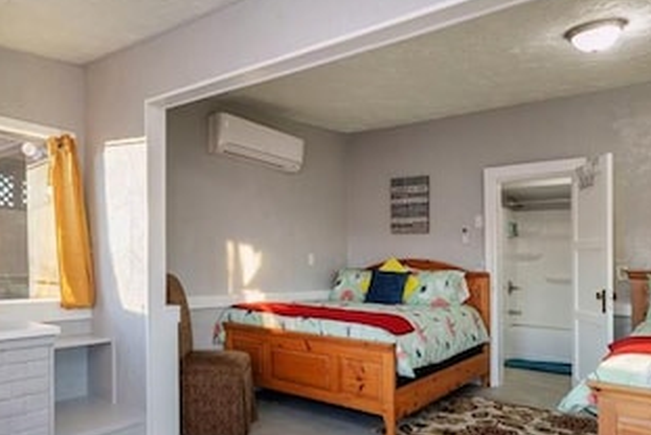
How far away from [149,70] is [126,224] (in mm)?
952

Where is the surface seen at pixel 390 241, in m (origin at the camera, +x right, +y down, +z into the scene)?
(0.67, 0.30, 5.50)

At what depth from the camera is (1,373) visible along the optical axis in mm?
2148

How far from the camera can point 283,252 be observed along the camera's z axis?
5.00 metres

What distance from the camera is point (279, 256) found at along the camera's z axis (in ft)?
16.2

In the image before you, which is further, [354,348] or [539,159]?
[539,159]

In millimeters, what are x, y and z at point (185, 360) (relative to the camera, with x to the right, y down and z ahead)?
(-993, 1014, 3360)

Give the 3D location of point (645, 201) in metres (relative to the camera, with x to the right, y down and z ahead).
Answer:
(2.50, -0.09, 4.17)

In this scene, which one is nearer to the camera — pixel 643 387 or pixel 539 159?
pixel 643 387

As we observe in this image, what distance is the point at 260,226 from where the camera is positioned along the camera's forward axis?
4.78 meters

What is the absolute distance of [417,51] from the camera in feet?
11.5

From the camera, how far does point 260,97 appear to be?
4.37 m

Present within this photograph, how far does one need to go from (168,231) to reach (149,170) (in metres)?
1.06

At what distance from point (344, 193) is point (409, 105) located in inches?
56.1

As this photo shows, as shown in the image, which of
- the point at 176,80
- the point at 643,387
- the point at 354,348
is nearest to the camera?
the point at 643,387

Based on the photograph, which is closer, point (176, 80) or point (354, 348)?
point (176, 80)

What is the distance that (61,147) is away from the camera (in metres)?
3.26

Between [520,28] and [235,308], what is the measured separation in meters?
2.89

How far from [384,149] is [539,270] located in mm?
2744

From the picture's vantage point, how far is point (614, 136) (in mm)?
4347

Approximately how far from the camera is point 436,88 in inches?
169

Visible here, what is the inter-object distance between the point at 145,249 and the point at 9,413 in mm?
1144

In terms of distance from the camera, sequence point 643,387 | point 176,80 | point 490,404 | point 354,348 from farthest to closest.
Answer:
point 490,404 > point 354,348 > point 176,80 > point 643,387
